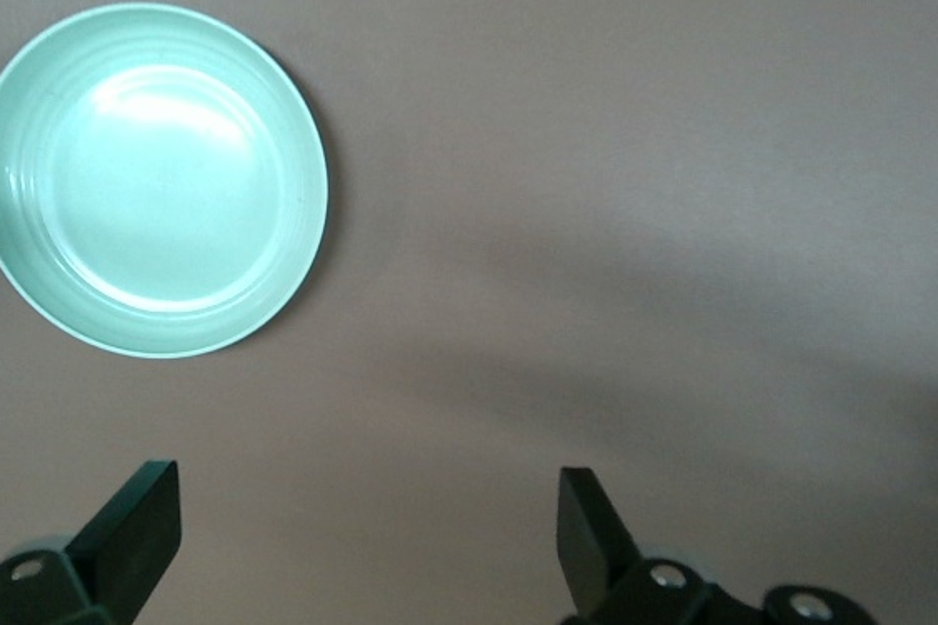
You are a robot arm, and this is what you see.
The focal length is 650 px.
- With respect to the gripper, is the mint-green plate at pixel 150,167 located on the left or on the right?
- My answer: left.
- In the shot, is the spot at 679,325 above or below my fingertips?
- The spot at 679,325 appears above the fingertips in the shot.
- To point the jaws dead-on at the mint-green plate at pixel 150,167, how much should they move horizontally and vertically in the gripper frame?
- Move 143 mm left and 97 mm up.
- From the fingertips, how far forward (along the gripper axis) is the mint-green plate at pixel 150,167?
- 224 mm in the pointing direction.
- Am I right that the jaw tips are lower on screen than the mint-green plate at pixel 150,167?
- Yes.
